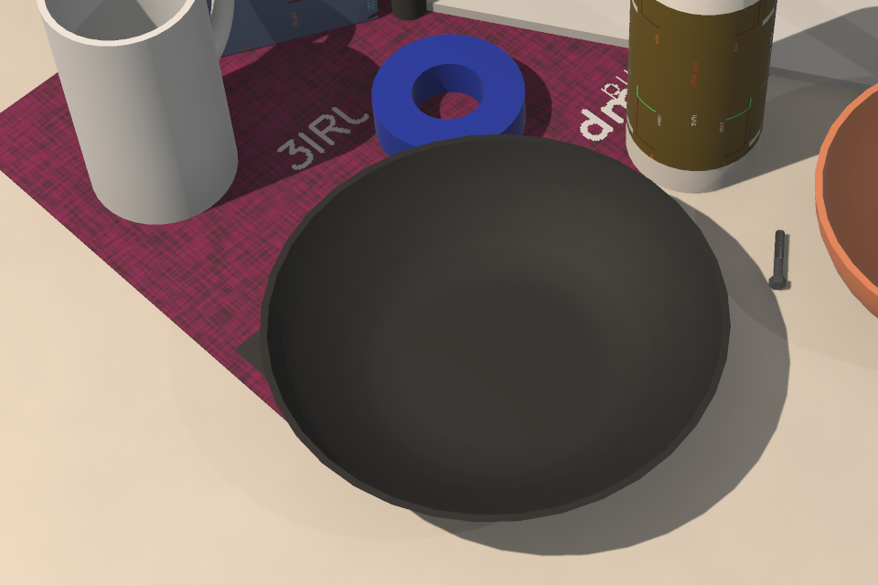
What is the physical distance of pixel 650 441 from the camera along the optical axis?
2.629 feet

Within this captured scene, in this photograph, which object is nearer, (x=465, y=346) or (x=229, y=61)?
(x=465, y=346)

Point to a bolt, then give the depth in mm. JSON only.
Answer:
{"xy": [778, 259], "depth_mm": 870}

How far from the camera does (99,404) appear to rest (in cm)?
85.2

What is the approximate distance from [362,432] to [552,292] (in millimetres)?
105

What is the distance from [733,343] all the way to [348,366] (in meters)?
0.157

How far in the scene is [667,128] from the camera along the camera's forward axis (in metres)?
0.869

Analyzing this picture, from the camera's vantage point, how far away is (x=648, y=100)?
2.832 feet

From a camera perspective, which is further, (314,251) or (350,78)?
(350,78)

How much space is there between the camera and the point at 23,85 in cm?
95.4

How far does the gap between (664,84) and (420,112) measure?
0.116 metres

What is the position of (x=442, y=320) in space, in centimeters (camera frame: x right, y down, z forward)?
(0.1, 1.2, 86.1)

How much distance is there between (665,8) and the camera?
81.3cm

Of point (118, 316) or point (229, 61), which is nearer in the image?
point (118, 316)

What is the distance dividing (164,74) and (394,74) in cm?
12.8

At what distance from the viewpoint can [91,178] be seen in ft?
2.960

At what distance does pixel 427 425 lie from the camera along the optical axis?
83.2 centimetres

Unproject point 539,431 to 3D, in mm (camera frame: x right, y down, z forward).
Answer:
(40, 55, 828)
